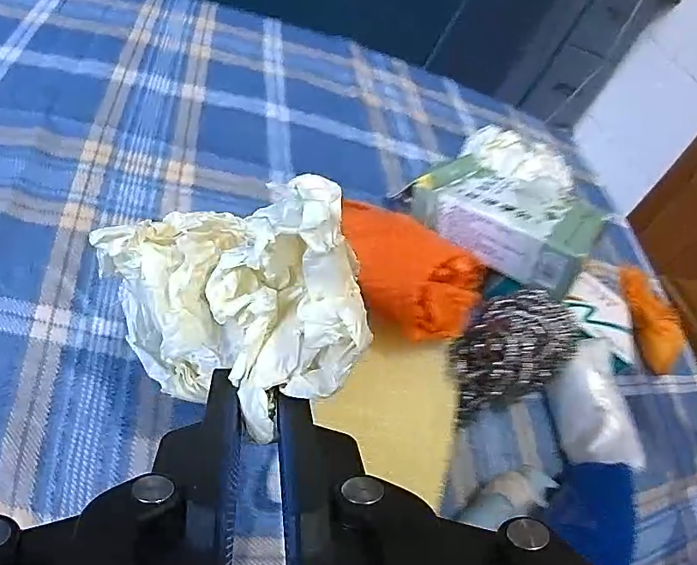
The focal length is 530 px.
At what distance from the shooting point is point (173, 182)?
0.694ft

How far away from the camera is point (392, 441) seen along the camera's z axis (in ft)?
0.521

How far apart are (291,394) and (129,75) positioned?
210 millimetres

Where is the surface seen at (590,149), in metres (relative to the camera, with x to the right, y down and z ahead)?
(0.707, -0.364, 1.378)

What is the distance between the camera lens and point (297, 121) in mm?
279

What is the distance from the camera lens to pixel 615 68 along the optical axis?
1230 millimetres

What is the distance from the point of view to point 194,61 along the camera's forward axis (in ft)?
0.904

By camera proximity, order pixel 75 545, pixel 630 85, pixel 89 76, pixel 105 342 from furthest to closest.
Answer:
pixel 630 85 > pixel 89 76 > pixel 105 342 > pixel 75 545

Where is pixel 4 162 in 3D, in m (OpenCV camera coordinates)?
(-0.137, -0.048, 0.176)

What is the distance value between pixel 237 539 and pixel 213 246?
0.085 meters

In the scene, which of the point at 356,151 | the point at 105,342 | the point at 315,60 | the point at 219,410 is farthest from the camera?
the point at 315,60

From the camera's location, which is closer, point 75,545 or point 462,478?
point 75,545

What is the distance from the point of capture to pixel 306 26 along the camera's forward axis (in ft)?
2.021

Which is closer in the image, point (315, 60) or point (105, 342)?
point (105, 342)

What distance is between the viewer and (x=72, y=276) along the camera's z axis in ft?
0.538

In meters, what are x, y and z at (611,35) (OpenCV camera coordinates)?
(0.660, -0.570, 1.065)

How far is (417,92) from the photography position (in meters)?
0.371

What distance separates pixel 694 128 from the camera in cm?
113.2

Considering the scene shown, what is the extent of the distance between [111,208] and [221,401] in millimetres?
119

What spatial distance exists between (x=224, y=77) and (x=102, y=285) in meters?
0.161

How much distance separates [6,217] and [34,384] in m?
0.069

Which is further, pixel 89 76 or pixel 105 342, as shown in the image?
pixel 89 76
